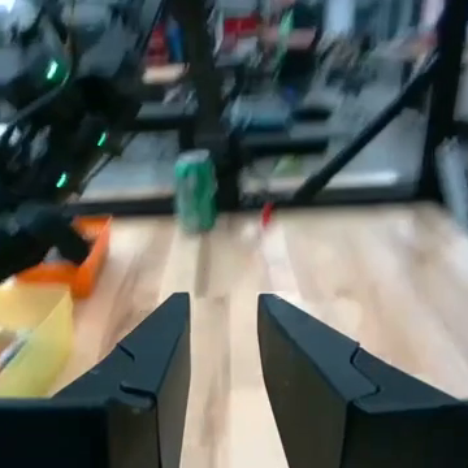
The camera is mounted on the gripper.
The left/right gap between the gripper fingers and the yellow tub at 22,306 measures 8 inches to the left.
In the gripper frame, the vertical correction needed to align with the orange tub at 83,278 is 7 inches down.
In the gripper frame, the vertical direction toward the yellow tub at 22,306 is down.
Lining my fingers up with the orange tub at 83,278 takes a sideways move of 6 inches to the left.
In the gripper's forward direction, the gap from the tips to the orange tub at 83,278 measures 15 inches.
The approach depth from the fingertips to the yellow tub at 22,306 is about 12 inches.
